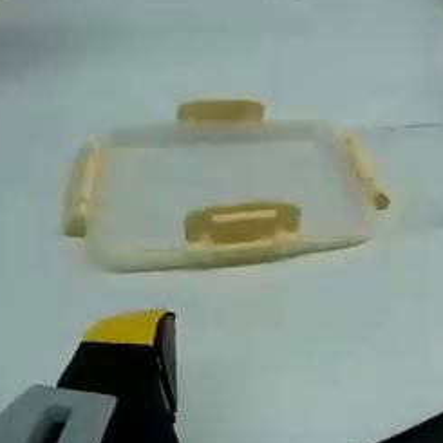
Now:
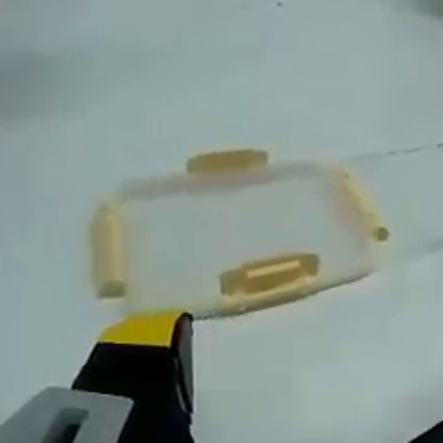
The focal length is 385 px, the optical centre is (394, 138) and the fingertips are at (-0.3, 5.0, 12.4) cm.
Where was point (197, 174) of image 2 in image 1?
[188, 123]
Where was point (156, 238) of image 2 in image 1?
[134, 183]
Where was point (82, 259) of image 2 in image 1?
[57, 197]
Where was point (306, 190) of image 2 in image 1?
[304, 152]
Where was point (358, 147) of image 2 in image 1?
[367, 117]
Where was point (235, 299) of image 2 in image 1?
[201, 246]
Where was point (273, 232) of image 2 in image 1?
[260, 186]
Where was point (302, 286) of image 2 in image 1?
[281, 243]
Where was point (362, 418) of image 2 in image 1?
[354, 406]
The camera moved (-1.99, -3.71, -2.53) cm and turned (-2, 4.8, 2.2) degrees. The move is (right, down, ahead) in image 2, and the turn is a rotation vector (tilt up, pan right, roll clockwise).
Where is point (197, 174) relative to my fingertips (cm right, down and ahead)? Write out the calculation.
Match in image 1: (188, 123)
Lens distortion: significant, but it mostly cancels in the depth
With the camera's turn undone = (188, 123) rotated by (2, -4.8, -2.2) degrees = (143, 117)
Shift in y = 117 - 174 = -57 px
Pixels from centre = 117 - 138 = -21 px
Depth = (focal length · move down - pixels from centre · move ahead) / shift = (385 · (-3.71) - (-21) · (-2.53)) / (-57) = (-1428.35 - 53.13) / (-57) = -1481.48 / (-57) = 26.0 cm
Right of the camera ≈ -14.7 cm
Down from the camera ≈ 2.7 cm
Offset = (right, down, depth) - fingertips = (-14.7, 2.7, 26.0) - (-0.3, 5.0, 12.4) = (-14.4, -2.3, 13.6) cm
Would the fingertips close on that exact spot? no
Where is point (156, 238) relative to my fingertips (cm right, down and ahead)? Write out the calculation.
Match in image 1: (134, 183)
Lens distortion: too large to triangulate
Estimated depth ≈ 20.9 cm
Right of the camera ≈ -15.5 cm
Down from the camera ≈ 6.5 cm
Offset = (right, down, depth) - fingertips = (-15.5, 6.5, 20.9) - (-0.3, 5.0, 12.4) = (-15.2, 1.5, 8.5) cm
Would the fingertips close on that exact spot? no
